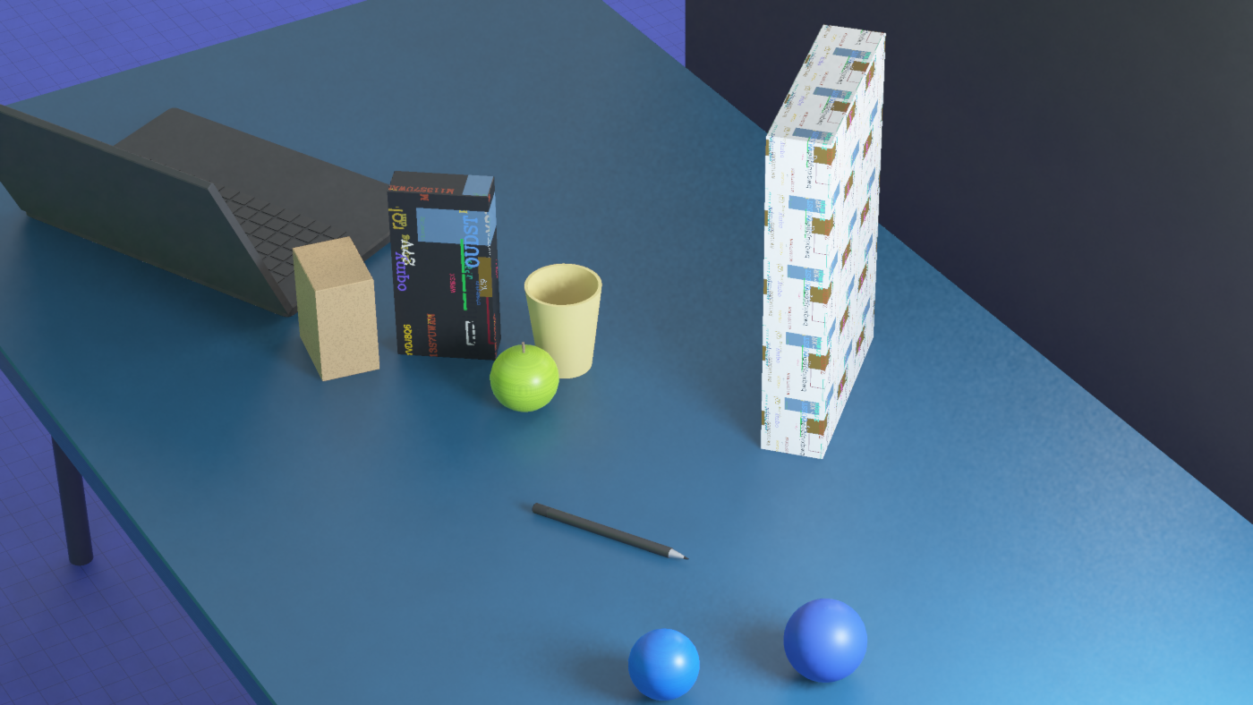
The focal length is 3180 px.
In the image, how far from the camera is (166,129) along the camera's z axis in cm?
323.2

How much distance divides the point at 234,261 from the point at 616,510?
457 millimetres

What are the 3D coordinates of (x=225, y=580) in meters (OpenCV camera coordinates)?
(-0.336, 0.190, 2.658)

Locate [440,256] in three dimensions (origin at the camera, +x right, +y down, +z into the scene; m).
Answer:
(-0.167, -0.086, 2.853)

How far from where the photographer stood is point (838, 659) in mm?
2504

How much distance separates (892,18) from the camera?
10.952ft

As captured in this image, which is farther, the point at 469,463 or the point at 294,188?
the point at 294,188

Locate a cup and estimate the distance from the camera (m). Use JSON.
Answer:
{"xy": [565, 315], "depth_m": 2.837}

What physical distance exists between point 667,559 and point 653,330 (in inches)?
13.31

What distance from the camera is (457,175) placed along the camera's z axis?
2839 millimetres

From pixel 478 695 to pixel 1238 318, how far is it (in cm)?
87.1

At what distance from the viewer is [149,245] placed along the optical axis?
3.008 meters

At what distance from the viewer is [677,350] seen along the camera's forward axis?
2.923 m

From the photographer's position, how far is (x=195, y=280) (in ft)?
9.908

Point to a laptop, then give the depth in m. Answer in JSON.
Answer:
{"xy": [191, 207], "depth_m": 2.857}

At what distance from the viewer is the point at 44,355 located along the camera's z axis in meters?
2.928

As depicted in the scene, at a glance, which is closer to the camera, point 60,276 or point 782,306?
point 782,306

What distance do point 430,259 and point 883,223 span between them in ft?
2.566

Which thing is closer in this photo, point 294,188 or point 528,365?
point 528,365
